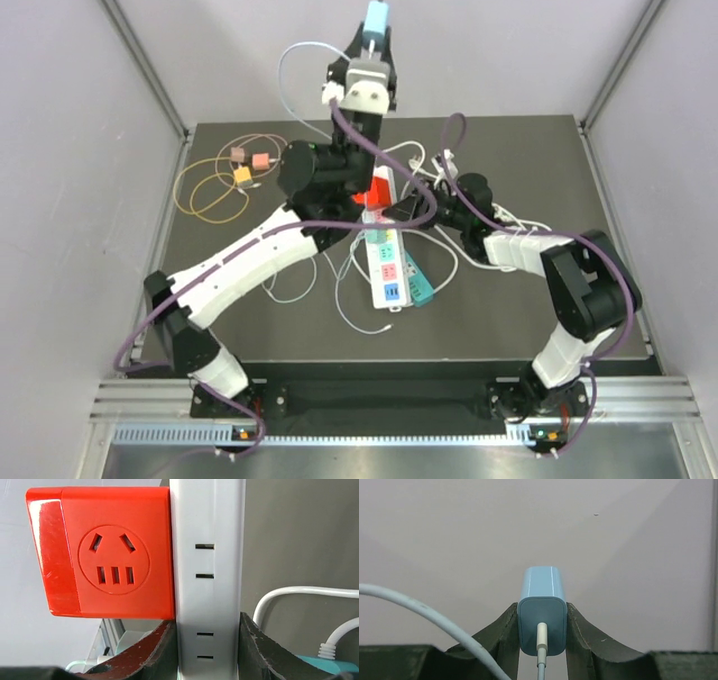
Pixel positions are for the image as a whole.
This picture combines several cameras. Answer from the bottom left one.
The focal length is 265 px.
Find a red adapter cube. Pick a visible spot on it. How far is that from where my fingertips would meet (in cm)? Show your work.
Where the fingertips would meet: pixel (209, 618), depth ~ 14.9 cm
Red adapter cube: pixel (108, 561), depth ~ 11.7 cm
Ahead = object depth - fingertip depth = 11.7 - 14.9 = -3.2 cm
Right of the fingertips ~ -4.4 cm
Down from the fingertips ~ -3.0 cm
Total distance = sqrt(ahead**2 + right**2 + down**2) = sqrt((-3.2)**2 + (-4.4)**2 + (-3.0)**2) = 6.2 cm
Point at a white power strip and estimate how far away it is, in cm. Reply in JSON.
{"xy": [205, 499], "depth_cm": 10.5}
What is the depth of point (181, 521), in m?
0.11
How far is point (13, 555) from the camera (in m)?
0.62
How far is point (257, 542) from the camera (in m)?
0.33
